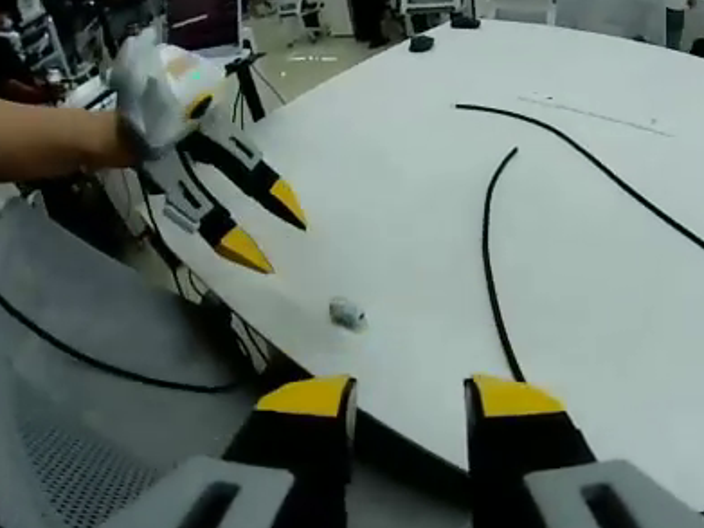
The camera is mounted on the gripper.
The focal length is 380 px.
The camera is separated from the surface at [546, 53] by 71.3cm.
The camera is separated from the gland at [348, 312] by 34.6cm.
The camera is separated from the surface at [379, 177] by 50.2cm.
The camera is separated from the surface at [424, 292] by 35.7cm.
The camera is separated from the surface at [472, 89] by 63.6cm.
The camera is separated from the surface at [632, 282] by 29.1cm.
